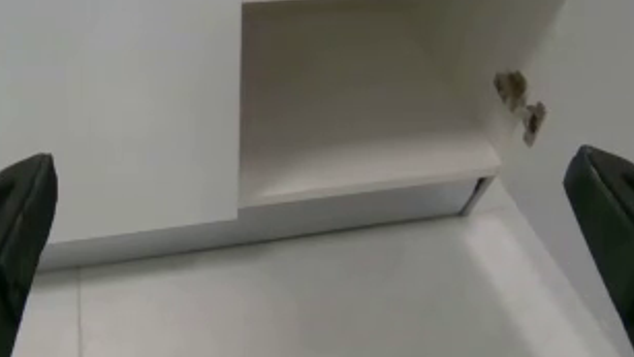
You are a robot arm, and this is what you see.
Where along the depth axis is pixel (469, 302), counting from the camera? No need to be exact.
84 centimetres
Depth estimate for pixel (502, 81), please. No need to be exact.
83 centimetres
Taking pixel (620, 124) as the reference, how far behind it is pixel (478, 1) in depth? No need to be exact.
17 centimetres
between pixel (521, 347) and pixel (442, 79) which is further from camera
Pixel (442, 79)
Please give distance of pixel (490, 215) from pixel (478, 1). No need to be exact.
29 centimetres
